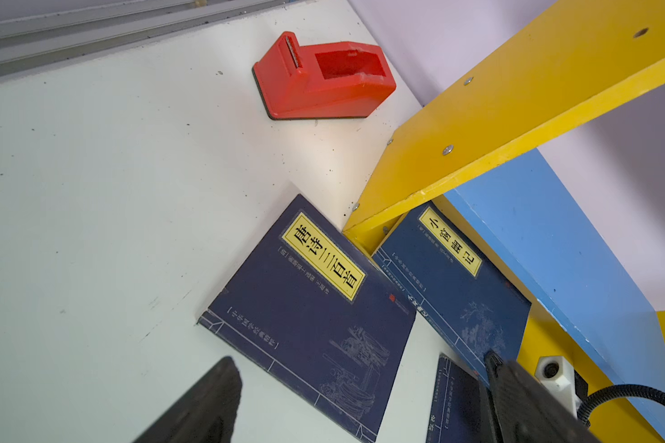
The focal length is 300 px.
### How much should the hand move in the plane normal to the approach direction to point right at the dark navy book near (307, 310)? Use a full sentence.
The sideways and vertical offset from the gripper's axis to the dark navy book near (307, 310) is 5.6 centimeters left and 12.7 centimeters down.

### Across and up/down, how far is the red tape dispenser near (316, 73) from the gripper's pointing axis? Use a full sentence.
The in-plane displacement from the gripper axis to the red tape dispenser near (316, 73) amounts to 5.4 centimeters left and 5.4 centimeters up.

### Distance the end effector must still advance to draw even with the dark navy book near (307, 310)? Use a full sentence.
In the gripper's forward direction, the gap from the tips to the dark navy book near (307, 310) measures 14.7 centimeters.

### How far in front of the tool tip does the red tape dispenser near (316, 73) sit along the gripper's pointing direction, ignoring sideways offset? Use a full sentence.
For the fingertips to be even with the red tape dispenser near (316, 73), the arm must advance 27.8 centimeters.

